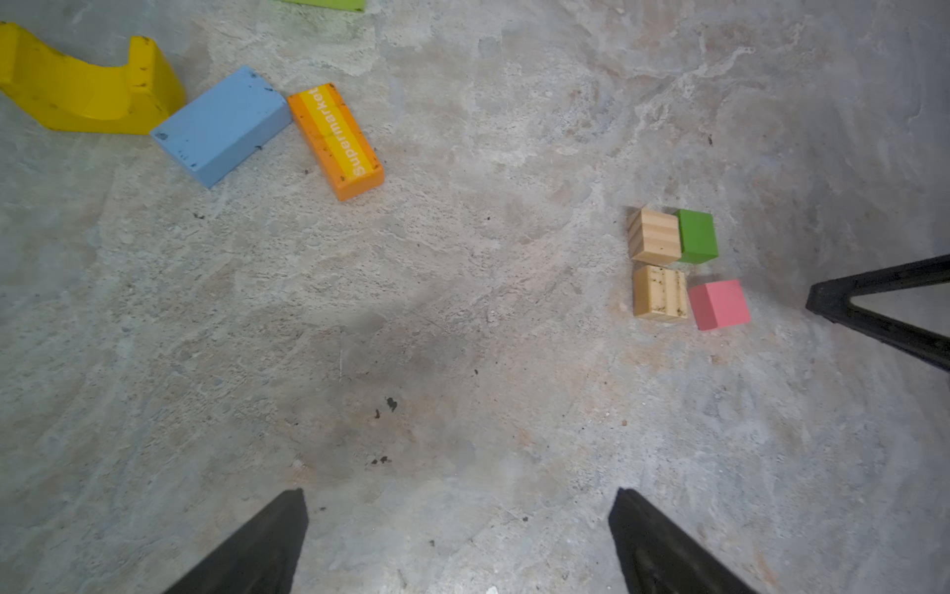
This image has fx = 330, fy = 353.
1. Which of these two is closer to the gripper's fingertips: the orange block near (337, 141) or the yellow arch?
the orange block
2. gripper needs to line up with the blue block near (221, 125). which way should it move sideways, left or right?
left
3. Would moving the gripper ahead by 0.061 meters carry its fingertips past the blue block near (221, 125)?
no
